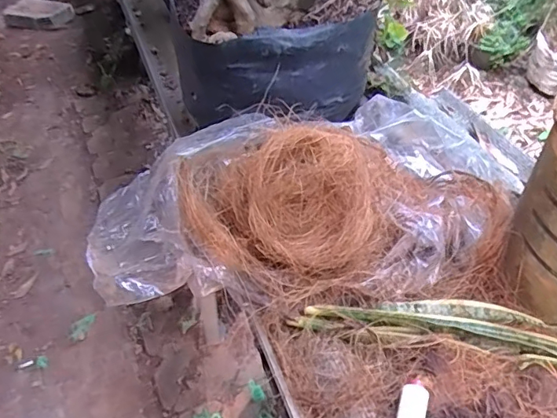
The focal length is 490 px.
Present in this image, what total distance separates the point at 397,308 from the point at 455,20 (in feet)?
7.48

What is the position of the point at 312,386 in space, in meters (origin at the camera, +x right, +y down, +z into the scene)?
(0.029, 0.150, 0.416)

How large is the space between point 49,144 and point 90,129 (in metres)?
0.16

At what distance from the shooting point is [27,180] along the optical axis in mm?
1708

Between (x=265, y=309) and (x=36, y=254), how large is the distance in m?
1.25

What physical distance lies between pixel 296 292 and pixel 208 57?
0.30 m

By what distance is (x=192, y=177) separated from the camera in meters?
0.51

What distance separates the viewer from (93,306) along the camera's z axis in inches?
52.78

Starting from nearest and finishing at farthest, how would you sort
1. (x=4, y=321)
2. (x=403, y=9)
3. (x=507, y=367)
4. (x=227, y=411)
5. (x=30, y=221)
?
1. (x=507, y=367)
2. (x=227, y=411)
3. (x=4, y=321)
4. (x=30, y=221)
5. (x=403, y=9)

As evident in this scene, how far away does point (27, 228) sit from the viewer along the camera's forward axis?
1581mm

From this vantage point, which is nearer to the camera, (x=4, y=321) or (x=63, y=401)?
(x=63, y=401)

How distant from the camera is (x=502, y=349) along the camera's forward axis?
0.41 meters

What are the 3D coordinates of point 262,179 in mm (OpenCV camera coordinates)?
(-15, -27, 454)

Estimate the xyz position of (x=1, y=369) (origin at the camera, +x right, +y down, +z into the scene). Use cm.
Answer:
(-68.4, 39.6, 122.9)

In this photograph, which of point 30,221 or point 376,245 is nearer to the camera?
point 376,245

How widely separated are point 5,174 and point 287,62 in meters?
1.50

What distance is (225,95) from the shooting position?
0.62 metres

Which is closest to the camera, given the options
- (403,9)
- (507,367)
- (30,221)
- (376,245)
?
(507,367)

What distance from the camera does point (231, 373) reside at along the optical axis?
3.886 feet

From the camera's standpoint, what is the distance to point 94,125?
6.371 feet

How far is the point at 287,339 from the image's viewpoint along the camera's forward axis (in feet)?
1.46

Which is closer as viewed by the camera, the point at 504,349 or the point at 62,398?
the point at 504,349

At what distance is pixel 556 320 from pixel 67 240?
1.40 m
